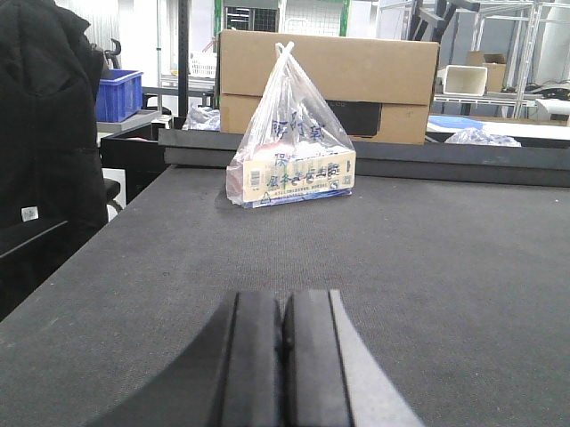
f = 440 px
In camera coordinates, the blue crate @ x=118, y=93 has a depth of 151 cm.
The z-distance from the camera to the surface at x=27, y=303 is 43 cm.
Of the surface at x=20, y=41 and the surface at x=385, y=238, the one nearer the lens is the surface at x=385, y=238.
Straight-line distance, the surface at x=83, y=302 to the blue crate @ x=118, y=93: 123 cm.
